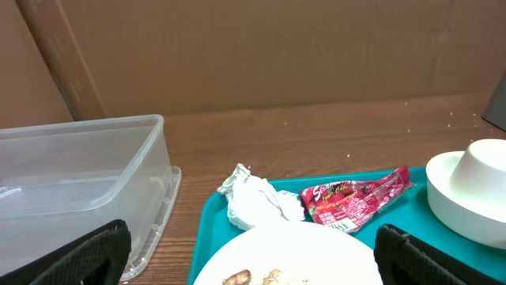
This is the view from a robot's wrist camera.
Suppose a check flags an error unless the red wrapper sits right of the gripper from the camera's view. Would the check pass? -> Yes.
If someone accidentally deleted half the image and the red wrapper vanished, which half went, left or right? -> Right.
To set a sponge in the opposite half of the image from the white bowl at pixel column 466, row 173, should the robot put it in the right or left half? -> Left.
